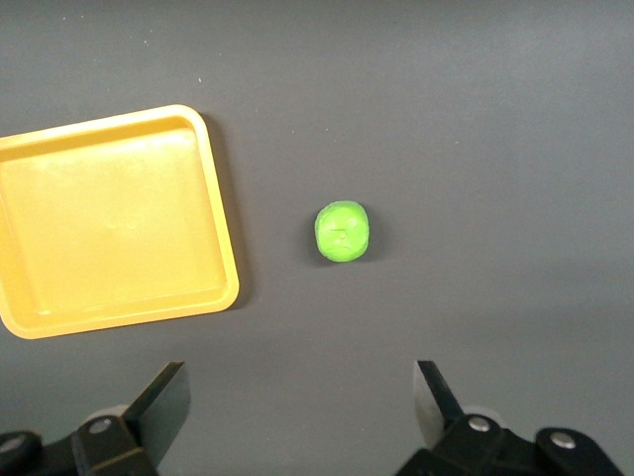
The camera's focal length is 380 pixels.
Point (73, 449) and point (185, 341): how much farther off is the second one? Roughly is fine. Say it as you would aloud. Forty-four centimetres.
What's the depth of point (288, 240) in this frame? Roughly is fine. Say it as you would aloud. Fifty-one centimetres.
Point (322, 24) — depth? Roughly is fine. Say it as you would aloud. Forty-seven centimetres.
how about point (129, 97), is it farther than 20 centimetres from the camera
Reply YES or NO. YES.
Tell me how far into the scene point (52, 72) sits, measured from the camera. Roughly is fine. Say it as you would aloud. Forty-nine centimetres.
